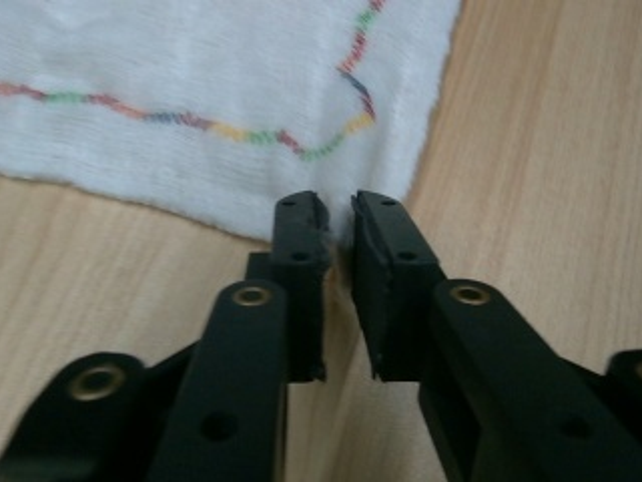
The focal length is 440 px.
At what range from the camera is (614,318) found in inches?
4.75

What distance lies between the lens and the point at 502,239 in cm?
12.8

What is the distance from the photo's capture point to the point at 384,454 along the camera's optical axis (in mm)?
106

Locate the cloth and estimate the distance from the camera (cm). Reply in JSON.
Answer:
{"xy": [179, 61], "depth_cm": 14.7}

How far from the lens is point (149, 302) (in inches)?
4.63

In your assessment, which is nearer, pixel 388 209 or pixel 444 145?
pixel 388 209

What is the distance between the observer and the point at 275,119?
5.44 inches

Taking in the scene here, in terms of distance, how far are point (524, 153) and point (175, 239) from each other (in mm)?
111

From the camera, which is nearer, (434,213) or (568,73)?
(434,213)

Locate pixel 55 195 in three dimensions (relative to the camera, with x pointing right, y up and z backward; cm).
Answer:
(-8.1, 1.4, -12.9)

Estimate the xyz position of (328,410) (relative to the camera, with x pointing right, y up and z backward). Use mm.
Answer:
(2, -42, -109)

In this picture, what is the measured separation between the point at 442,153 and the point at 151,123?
0.094 m

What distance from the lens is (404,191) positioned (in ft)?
0.420

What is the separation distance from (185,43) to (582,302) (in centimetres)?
14.9

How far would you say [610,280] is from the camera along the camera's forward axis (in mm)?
125

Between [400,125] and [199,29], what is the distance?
0.078 metres

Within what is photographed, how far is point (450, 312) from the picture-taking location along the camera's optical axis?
70 millimetres

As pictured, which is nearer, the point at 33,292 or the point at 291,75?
the point at 33,292
